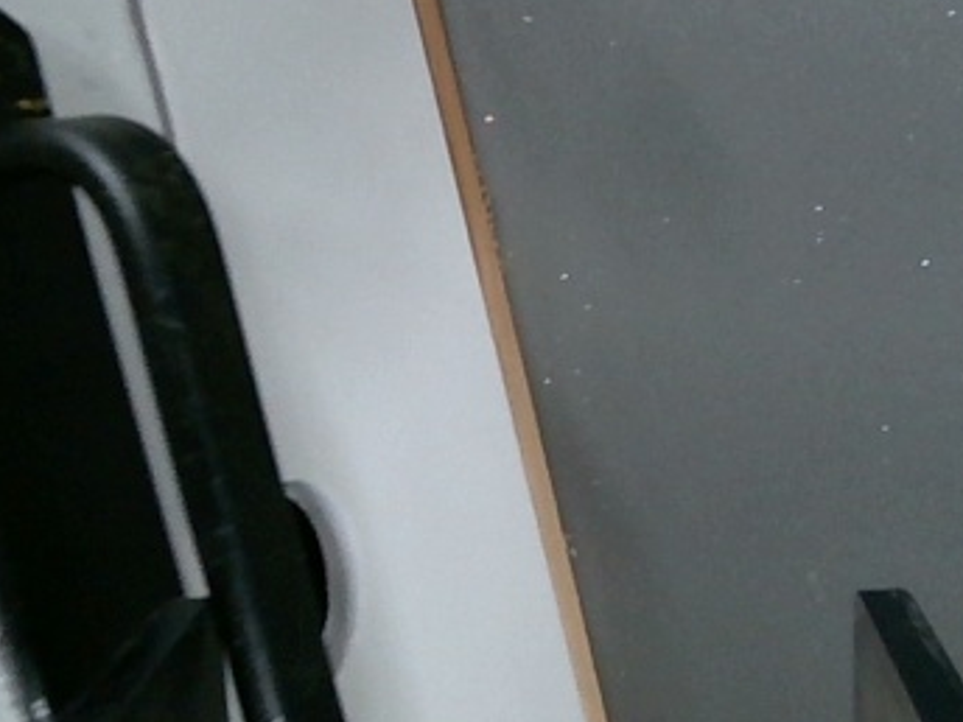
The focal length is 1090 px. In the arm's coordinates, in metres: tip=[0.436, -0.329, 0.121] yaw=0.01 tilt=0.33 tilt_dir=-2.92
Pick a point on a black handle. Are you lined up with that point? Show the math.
Black handle: pixel (155, 328)
Spot straight below the gripper: (728, 413)
Offset right in the picture ≈ -0.038 m
Offset up in the picture ≈ 0.057 m
Picture right, in the arm's axes = (cos(yaw), sin(yaw)) = (cos(0.01), sin(0.01)) = (1.000, 0.010)
Picture up, in the arm's axes = (-sin(yaw), cos(yaw)) = (-0.010, 1.000)
Move = offset right · picture right + offset up · picture up = -0.038 · (1.000, 0.010) + 0.057 · (-0.010, 1.000) = (-0.039, 0.057) m
New position = tip + move = (0.436, -0.329) + (-0.039, 0.057) = (0.397, -0.272) m
Length of the move = √((-0.039)² + 0.057²) = 0.069 m
Lined up (within 0.02 m)? 0.069 ≥ 0.02, so no
